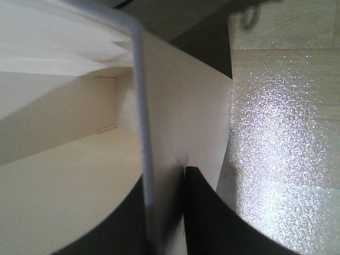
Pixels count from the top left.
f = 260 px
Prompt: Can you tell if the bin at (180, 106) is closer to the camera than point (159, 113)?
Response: no

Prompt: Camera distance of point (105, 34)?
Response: 4.4 inches

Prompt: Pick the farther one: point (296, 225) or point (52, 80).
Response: point (296, 225)

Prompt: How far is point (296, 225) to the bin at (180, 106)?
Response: 21.4 inches

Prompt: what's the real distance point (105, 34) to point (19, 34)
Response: 2.3 inches

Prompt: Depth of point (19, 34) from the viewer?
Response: 5.5 inches

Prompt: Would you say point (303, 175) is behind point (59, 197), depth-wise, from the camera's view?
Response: yes

